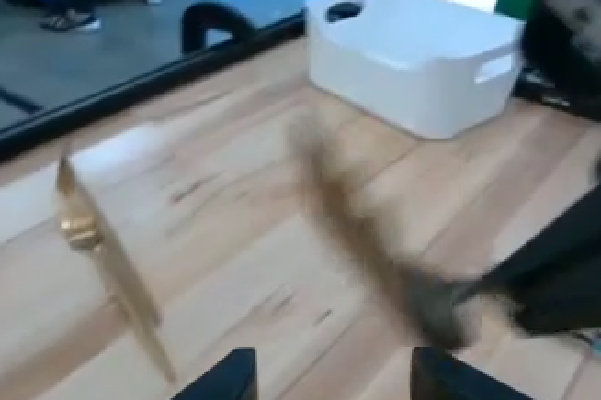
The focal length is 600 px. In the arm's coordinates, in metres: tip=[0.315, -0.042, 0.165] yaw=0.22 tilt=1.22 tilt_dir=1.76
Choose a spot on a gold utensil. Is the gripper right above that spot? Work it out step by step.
Gold utensil: at (89, 235)
Where the gripper would land: below the picture
Error right in the picture ~ -0.137 m
Error up in the picture ~ 0.272 m
Picture right, in the arm's axes = (cos(yaw), sin(yaw)) = (cos(0.22), sin(0.22)) = (0.976, 0.218)
Picture up, in the arm's axes = (-sin(yaw), cos(yaw)) = (-0.218, 0.976)
Move = error right * picture right + error up * picture up = -0.137 * (0.976, 0.218) + 0.272 * (-0.218, 0.976) = (-0.193, 0.236) m
Goal = tip + move = (0.315, -0.042) + (-0.193, 0.236) = (0.122, 0.194) m
Distance to move = sqrt((-0.193)**2 + 0.236**2) = 0.305 m
Lined up (within 0.02 m)? 0.305 >= 0.02, so no
